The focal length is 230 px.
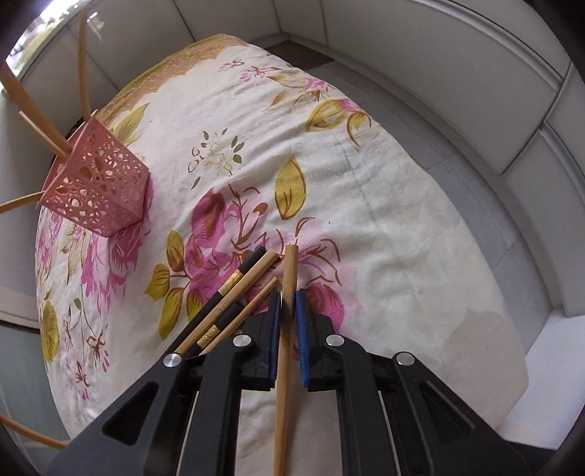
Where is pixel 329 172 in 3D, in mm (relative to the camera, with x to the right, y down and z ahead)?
(30, -50, 156)

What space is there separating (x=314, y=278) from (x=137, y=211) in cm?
17.3

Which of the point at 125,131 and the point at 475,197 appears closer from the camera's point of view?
the point at 125,131

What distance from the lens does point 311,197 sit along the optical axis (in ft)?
0.50

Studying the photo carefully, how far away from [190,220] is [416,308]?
0.17 meters

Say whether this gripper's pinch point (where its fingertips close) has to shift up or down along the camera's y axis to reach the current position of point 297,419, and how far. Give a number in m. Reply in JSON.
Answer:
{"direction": "down", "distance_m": 0.070}

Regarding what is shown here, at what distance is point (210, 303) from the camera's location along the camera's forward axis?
0.13 m

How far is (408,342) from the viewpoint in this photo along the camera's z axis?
0.11m

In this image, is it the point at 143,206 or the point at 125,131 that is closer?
the point at 143,206

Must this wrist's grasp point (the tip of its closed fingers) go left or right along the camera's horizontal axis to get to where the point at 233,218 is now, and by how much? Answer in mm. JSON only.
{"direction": "left", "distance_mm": 41}

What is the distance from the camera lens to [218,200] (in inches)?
6.67

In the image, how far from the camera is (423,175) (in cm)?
14.0

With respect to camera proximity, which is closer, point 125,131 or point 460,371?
point 460,371

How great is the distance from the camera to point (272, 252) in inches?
5.28

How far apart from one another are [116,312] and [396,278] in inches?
9.16

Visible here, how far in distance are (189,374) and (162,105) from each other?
13.98 inches

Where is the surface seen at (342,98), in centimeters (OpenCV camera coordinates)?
(5.3, -13.9, 18.2)

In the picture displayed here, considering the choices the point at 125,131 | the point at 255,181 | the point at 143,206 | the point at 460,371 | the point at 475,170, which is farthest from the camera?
the point at 475,170

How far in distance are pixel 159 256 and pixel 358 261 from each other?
0.502 feet

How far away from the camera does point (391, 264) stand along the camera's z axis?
0.13 metres

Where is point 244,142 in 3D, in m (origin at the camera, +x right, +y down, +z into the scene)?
(-0.039, -0.089, 0.186)

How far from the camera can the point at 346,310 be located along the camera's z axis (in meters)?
0.12

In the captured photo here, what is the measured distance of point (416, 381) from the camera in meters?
0.05

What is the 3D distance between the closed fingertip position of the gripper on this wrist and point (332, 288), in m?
0.03

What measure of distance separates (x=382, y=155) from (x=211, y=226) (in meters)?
0.14

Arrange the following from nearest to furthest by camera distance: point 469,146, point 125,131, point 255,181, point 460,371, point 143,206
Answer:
point 460,371 < point 255,181 < point 143,206 < point 125,131 < point 469,146

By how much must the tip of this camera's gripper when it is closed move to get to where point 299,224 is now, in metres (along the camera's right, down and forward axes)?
(0.006, -0.048, 0.019)
